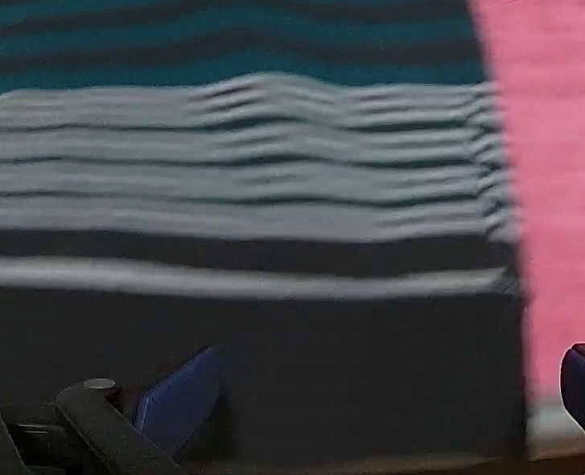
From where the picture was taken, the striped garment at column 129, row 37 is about 9.7 in away.
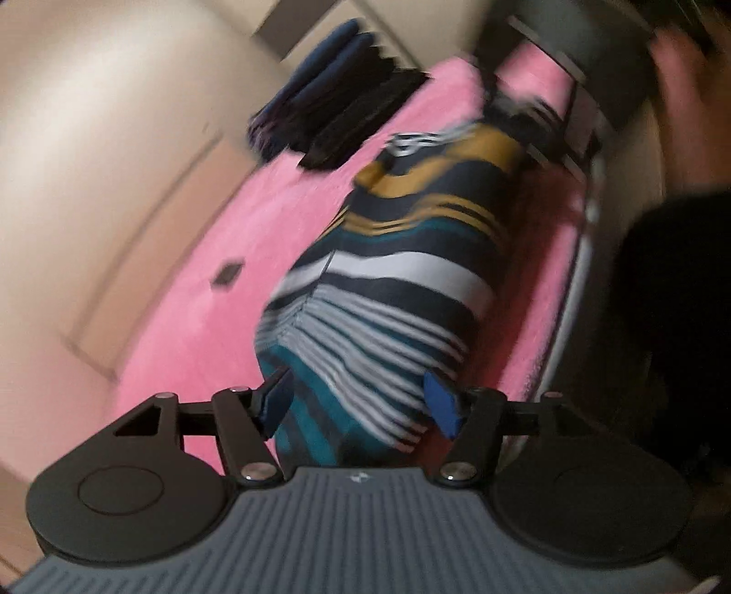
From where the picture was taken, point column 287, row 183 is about 34.9 in away.
